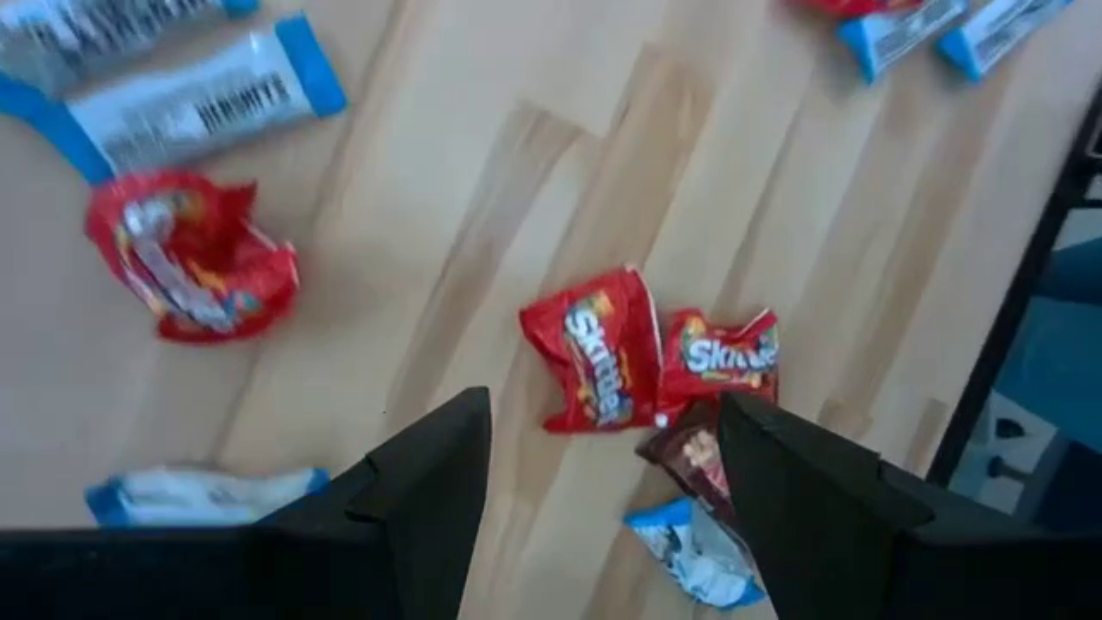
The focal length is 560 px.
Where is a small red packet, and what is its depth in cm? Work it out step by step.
Pixel: (591, 326)
Endpoints: (580, 286), (613, 429)
Size in the image = sqrt((613 - 580)^2 + (429 - 286)^2) = 147 px
Physical size: about 6.9 cm
Distance from the camera = focal length * physical size / size in the image = 560 * 6.9 / 147 = 26.3 cm
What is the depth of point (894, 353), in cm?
32.0
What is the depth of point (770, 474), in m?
0.086
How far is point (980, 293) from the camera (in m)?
0.333
